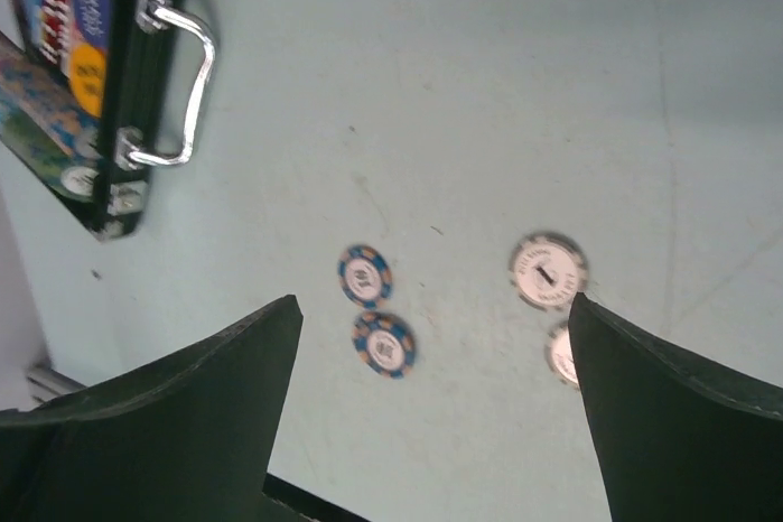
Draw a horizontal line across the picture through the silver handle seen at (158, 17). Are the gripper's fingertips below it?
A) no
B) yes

B)

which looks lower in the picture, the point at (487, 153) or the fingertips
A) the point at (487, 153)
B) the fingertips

B)

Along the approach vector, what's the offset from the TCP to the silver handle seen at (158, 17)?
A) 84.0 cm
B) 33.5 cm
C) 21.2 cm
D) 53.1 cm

C)

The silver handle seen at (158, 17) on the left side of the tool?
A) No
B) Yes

B)

